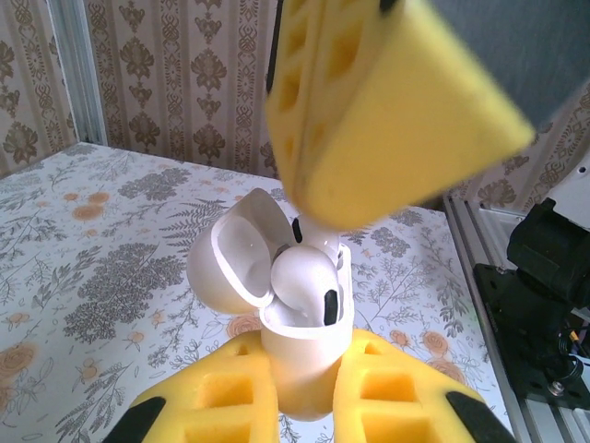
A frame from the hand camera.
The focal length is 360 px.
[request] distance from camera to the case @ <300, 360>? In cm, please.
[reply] 7.4 centimetres
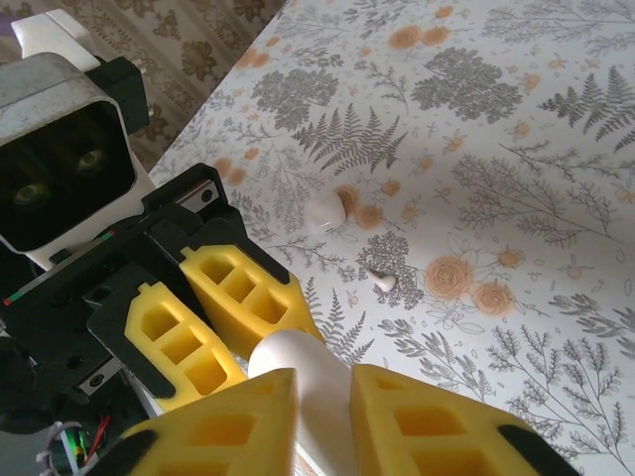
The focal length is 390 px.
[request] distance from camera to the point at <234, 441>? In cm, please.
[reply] 7.0 centimetres
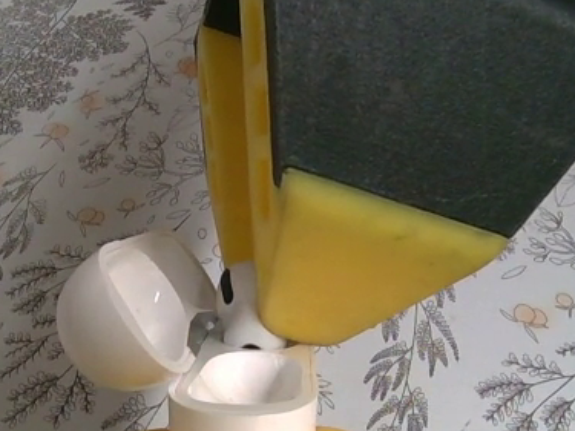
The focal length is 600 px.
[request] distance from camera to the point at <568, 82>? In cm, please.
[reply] 8.6 centimetres
